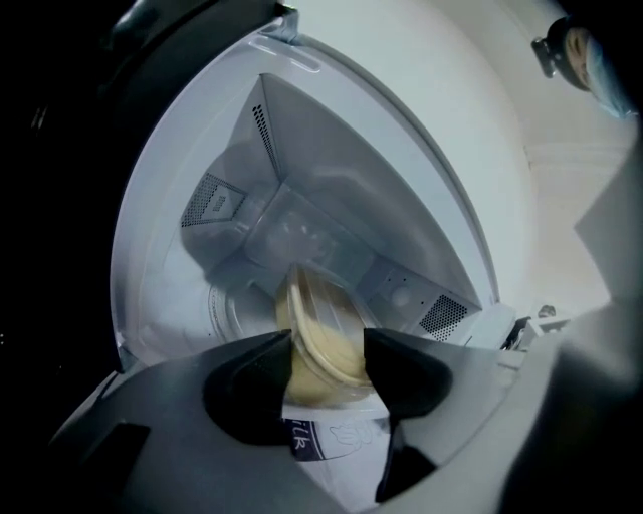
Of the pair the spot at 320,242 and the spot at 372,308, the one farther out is the spot at 320,242.
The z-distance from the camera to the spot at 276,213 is 12.1 inches.
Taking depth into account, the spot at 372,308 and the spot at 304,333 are 9.2 inches apart.
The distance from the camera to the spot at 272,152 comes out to 5.0 inches.
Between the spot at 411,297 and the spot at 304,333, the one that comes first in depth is the spot at 304,333.
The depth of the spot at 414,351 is 2.1 inches.
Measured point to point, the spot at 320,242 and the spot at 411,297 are 8.6 inches apart.
